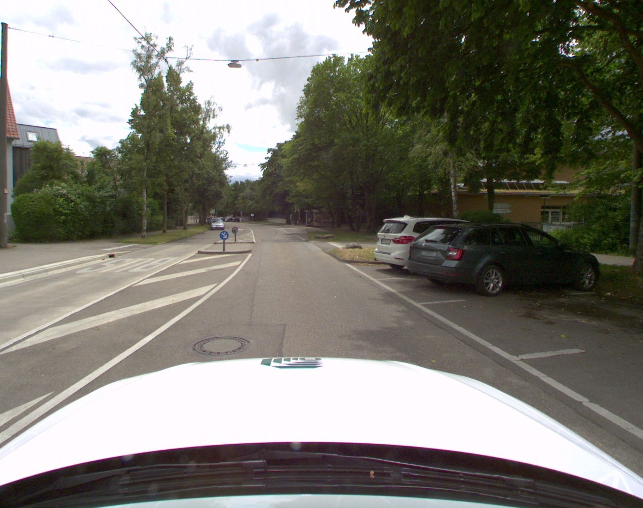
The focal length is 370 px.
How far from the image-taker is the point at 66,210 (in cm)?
1860

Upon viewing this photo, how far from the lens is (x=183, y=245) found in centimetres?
2075

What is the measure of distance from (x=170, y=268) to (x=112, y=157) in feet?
77.1

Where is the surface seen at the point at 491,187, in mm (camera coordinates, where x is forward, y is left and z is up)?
(28843, -12591, 5013)

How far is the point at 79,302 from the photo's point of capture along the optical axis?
6535 millimetres

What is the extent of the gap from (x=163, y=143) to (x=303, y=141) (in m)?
11.2

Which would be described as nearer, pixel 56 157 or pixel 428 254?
pixel 428 254

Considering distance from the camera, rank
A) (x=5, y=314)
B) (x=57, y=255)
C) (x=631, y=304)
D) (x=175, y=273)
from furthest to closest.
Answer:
(x=57, y=255)
(x=175, y=273)
(x=631, y=304)
(x=5, y=314)

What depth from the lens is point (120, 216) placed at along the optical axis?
26815 millimetres

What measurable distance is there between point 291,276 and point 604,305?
6419 millimetres

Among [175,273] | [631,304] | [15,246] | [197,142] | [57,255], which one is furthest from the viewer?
[197,142]

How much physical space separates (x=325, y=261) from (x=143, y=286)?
6587mm

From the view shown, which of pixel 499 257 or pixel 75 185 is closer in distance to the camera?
pixel 499 257

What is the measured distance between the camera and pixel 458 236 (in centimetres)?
785

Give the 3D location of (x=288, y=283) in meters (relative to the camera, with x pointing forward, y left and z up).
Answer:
(8.78, 0.83, -0.67)

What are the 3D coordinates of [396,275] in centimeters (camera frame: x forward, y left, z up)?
(1035, -195, -54)

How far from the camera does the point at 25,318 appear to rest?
5.46 metres

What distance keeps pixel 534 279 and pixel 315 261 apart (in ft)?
22.0

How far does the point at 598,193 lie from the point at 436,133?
939 cm

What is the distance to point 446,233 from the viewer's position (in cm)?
796

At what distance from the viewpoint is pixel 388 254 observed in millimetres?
10596

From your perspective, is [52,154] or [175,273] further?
[52,154]

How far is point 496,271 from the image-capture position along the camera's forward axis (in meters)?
7.98
